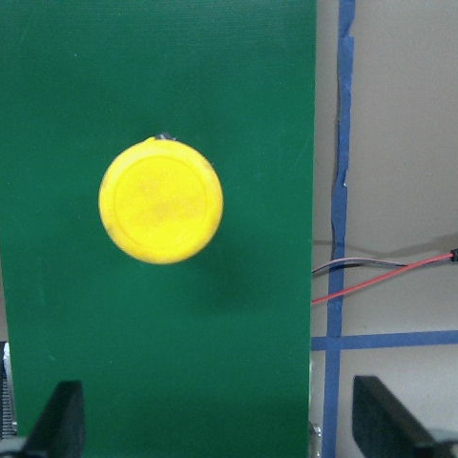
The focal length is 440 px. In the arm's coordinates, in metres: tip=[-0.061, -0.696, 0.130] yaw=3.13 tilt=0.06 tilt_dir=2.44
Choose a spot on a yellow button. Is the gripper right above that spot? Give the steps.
Yellow button: pixel (162, 213)
Spot straight below the gripper: (202, 334)
Error right in the picture ≈ -0.018 m
Error up in the picture ≈ 0.065 m
Picture right, in the arm's axes = (cos(yaw), sin(yaw)) = (cos(3.13), sin(3.13)) = (-1.000, 0.012)
Picture up, in the arm's axes = (-sin(yaw), cos(yaw)) = (-0.012, -1.000)
Move = error right × picture right + error up × picture up = -0.018 × (-1.000, 0.012) + 0.065 × (-0.012, -1.000) = (0.017, -0.065) m
Goal = tip + move = (-0.061, -0.696) + (0.017, -0.065) = (-0.044, -0.761) m
Length of the move = √(0.017² + (-0.065)²) = 0.067 m
Lined up (within 0.02 m)? 0.067 ≥ 0.02, so no
